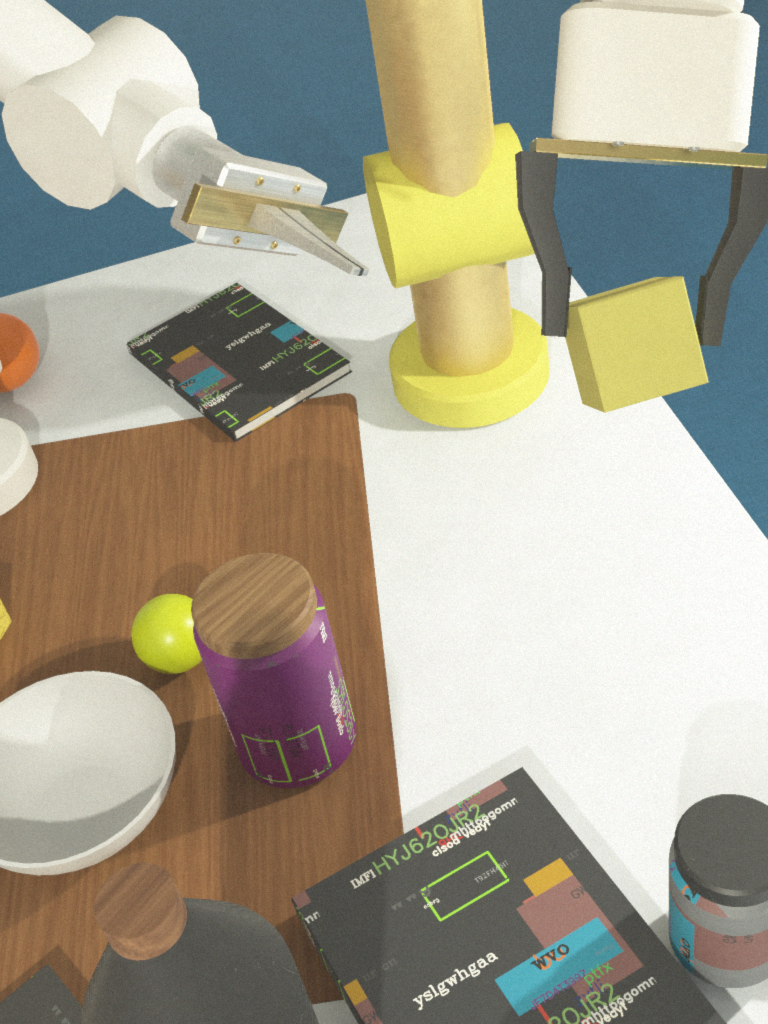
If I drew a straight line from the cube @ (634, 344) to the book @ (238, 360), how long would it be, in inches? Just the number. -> 25.9
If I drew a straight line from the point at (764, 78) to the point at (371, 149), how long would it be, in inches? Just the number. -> 37.0
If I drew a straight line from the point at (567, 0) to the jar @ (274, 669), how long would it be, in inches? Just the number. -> 127.0
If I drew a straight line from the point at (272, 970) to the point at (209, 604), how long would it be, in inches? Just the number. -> 12.3
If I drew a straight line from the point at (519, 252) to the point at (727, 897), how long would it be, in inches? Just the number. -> 21.0
